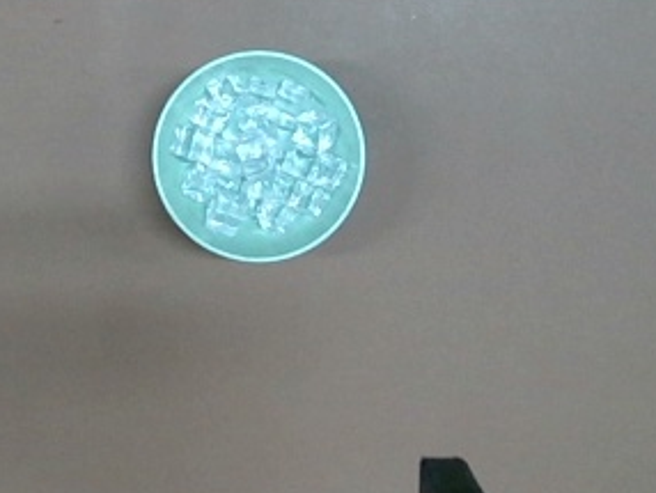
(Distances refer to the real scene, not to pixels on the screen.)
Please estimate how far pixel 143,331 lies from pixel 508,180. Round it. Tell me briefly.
Roughly 27 cm in a straight line.
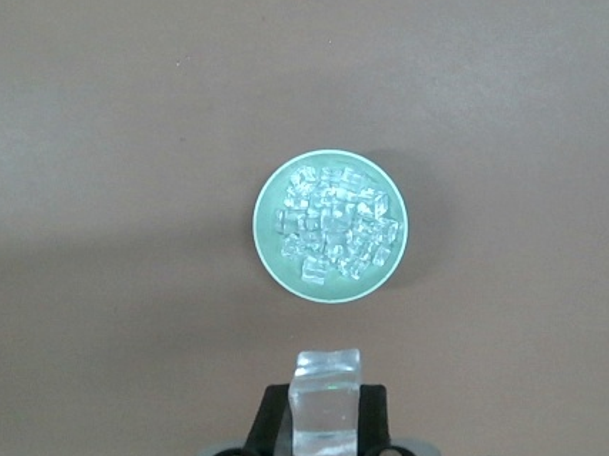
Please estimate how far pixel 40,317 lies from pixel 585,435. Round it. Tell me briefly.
Roughly 56 cm in a straight line.
